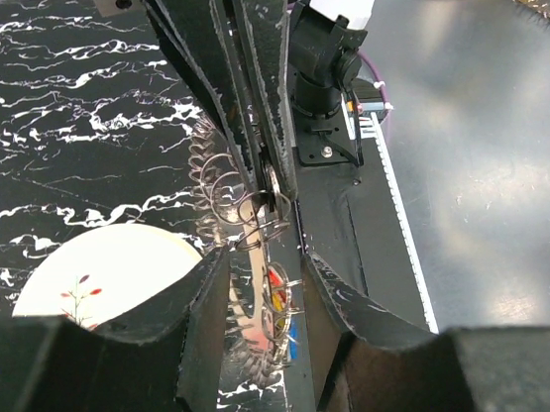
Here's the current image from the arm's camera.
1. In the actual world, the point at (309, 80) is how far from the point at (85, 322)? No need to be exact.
367 millimeters
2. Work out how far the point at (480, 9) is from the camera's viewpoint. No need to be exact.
659 millimeters
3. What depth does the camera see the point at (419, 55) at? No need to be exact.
599 millimeters
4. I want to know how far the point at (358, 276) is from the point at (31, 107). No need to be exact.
479 millimeters
